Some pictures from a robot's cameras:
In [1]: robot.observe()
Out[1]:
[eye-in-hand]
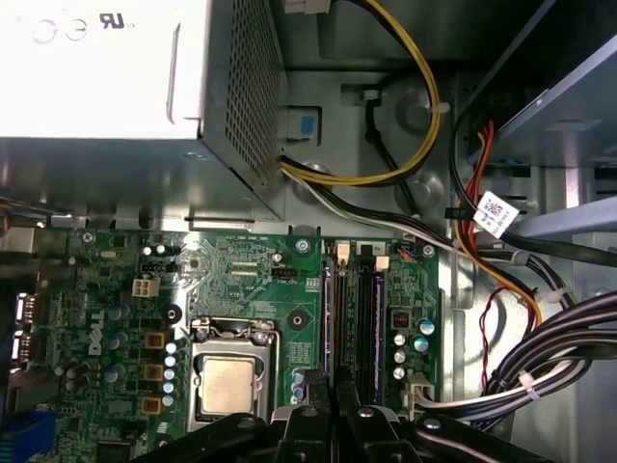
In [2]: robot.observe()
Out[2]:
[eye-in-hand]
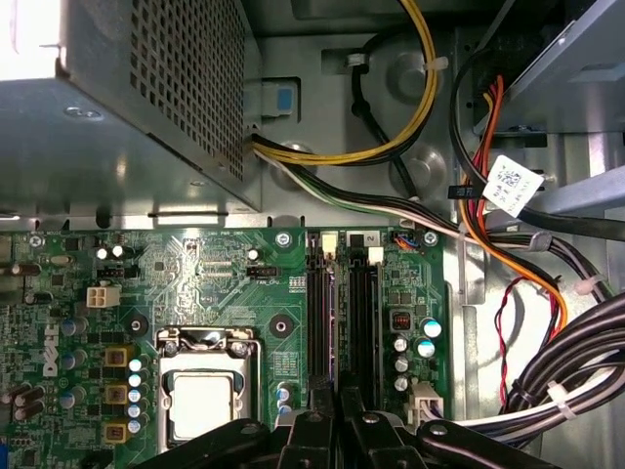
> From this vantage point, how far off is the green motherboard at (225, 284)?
0.196 meters
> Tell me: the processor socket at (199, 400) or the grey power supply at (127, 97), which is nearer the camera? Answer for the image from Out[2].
the grey power supply
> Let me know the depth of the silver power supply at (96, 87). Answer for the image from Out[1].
0.090 meters
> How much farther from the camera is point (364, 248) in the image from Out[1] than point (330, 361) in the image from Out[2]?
0.037 meters
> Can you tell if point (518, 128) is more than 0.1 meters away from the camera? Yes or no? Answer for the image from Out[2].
yes
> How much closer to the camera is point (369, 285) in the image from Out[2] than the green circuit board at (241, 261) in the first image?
0.044 meters
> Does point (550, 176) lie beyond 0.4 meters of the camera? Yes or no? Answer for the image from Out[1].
no
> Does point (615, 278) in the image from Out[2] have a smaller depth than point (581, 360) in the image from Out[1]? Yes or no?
no
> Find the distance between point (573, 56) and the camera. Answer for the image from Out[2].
0.123 meters
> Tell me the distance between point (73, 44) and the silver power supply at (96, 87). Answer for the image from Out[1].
0.013 meters
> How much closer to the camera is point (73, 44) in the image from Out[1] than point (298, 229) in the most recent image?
0.103 meters
